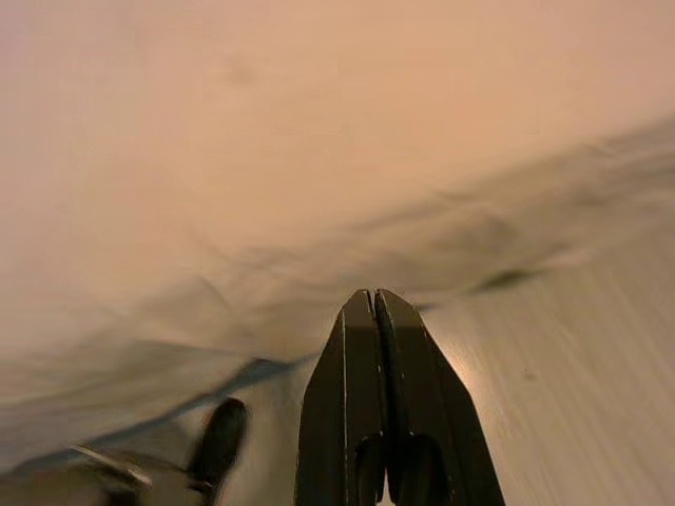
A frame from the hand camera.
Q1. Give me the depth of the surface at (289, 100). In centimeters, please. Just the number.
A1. 25

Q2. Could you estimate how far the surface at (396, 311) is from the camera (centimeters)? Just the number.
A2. 9

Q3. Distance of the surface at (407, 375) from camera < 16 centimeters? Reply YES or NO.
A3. YES

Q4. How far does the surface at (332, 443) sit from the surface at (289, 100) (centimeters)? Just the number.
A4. 22

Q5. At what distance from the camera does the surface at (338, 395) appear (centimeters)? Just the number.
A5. 7

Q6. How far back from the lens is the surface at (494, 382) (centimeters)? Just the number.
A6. 65

